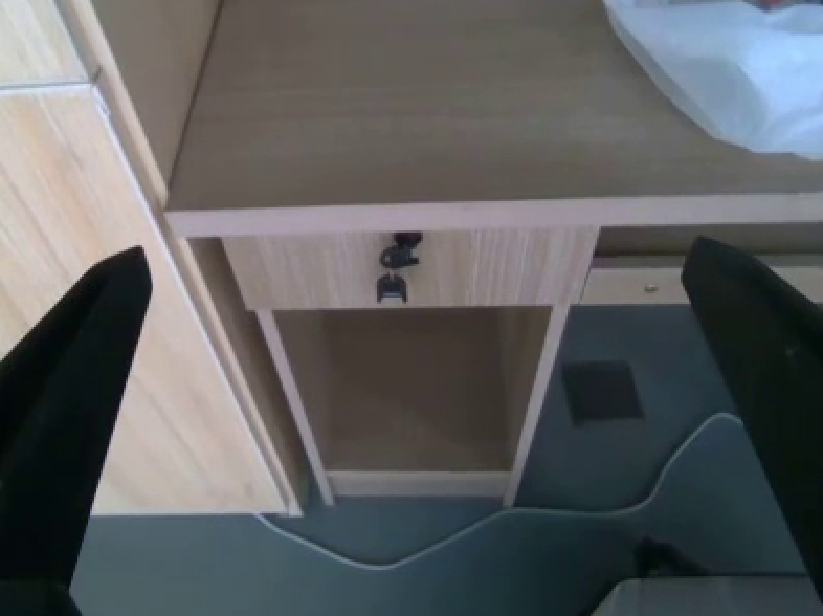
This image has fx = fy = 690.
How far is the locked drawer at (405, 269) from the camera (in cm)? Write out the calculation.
Real size: about 28.2 cm
Edge pixels: (236, 273), (587, 265)
Size in the image = sqrt((587 - 236)^2 + (273 - 265)^2) = 351 px
Depth = focal length * real size / size in the image = 690 * 28.2 / 351 = 55.4 cm
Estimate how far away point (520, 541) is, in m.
1.01
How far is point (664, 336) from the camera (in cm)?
120.1
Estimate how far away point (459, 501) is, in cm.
105.7
